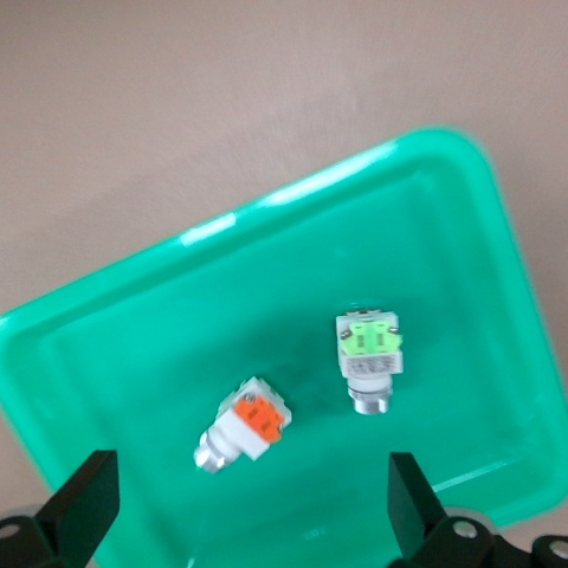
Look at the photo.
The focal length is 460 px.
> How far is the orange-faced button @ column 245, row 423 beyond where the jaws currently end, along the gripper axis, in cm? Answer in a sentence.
Along the tool axis, the orange-faced button @ column 245, row 423 sits beyond the tool tip by 12.2 cm.
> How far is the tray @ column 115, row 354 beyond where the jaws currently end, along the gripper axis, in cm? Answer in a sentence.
Along the tool axis, the tray @ column 115, row 354 sits beyond the tool tip by 14.7 cm.
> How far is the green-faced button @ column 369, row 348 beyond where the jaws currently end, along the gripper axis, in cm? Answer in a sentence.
Along the tool axis, the green-faced button @ column 369, row 348 sits beyond the tool tip by 11.6 cm.
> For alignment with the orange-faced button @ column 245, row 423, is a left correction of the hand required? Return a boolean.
True
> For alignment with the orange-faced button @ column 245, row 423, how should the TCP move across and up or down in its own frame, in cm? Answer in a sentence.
It's 1.4 cm to the left and 3.3 cm down in the gripper's frame.
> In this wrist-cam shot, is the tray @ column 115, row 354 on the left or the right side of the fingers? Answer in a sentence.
To reach the tray @ column 115, row 354, the hand has to go left.
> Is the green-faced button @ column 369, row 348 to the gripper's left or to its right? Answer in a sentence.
The side of the gripper that the green-faced button @ column 369, row 348 is on is the right.
